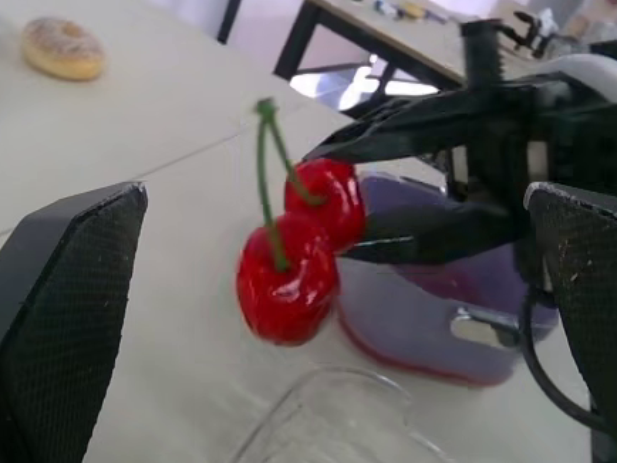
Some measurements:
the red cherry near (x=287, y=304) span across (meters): 0.024
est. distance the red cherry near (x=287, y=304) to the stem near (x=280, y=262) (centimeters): 1.0
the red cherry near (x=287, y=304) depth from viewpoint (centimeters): 12.8
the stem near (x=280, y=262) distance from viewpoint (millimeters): 130
